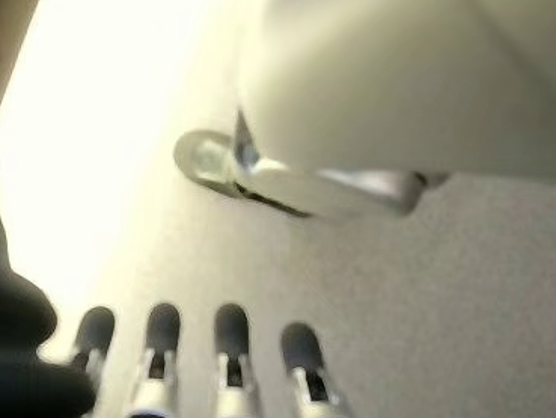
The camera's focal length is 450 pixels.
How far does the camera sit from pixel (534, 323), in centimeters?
58.0 centimeters.

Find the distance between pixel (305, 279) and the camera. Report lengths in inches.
22.4 inches.

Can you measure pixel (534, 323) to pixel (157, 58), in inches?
21.0 inches.

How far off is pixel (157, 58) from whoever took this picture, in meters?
0.547 meters.

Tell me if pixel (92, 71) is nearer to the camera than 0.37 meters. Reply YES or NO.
NO.

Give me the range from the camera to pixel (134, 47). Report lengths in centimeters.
54.5 centimeters.

